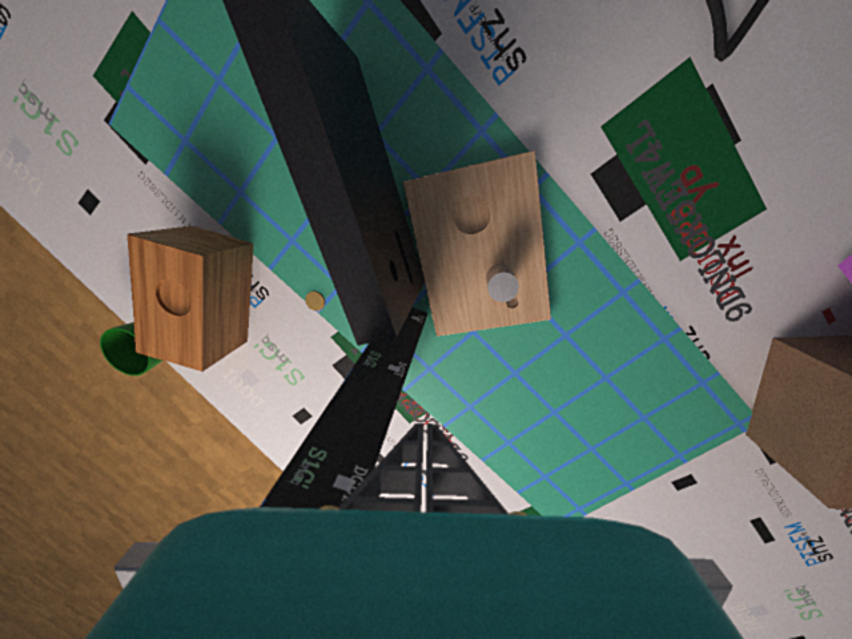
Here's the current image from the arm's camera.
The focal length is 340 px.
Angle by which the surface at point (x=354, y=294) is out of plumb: 90°
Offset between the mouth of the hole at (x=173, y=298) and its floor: 4 mm
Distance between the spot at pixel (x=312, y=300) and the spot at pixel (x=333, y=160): 183 mm
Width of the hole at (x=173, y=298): 30 mm
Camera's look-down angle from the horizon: 68°
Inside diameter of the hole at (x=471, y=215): 29 mm
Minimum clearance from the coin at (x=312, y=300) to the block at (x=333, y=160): 73 mm
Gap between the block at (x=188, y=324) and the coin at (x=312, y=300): 55 mm
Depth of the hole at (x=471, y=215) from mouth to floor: 6 mm
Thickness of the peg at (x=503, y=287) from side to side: 23 mm
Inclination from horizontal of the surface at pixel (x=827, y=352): 90°
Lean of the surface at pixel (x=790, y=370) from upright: 0°
